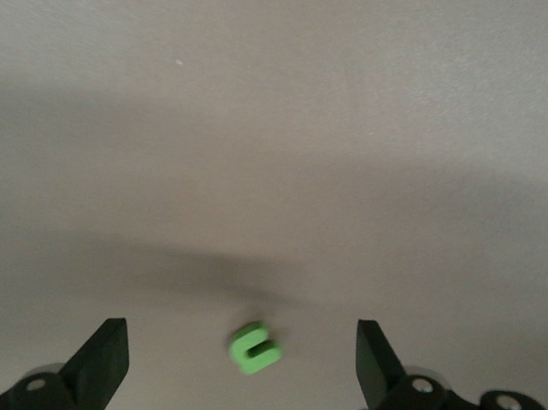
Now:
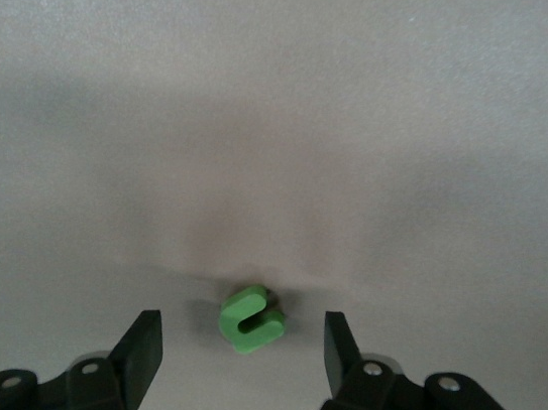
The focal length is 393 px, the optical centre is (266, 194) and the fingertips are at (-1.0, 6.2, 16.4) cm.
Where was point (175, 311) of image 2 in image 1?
[171, 340]
